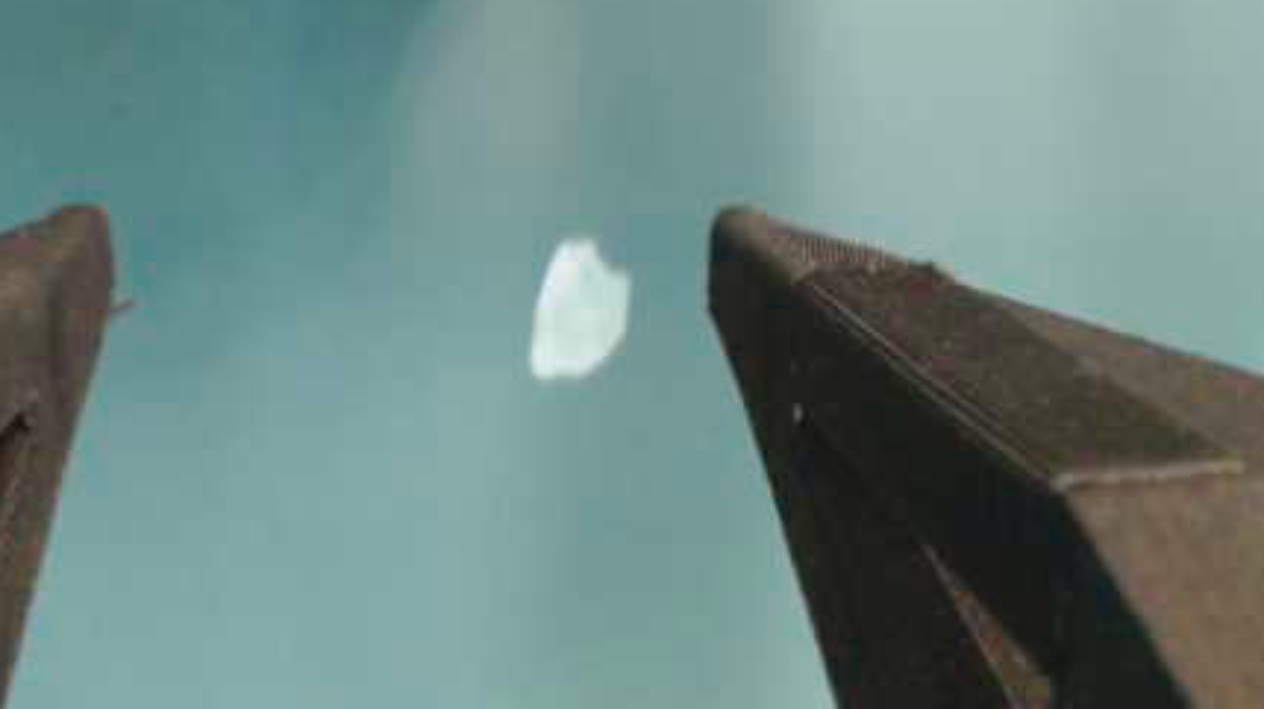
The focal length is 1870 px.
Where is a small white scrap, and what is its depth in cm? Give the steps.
Position in the image: (580, 328)
Endpoints: (573, 382), (590, 242)
Apparent span = sqrt((590 - 573)^2 + (382 - 242)^2) = 141 px
Actual span ≈ 1.9 cm
Depth = focal length * actual span / apparent span = 1870 * 1.9 / 141 = 25.2 cm
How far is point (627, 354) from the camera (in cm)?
25.1
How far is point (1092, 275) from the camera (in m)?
0.26
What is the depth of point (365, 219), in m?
0.25
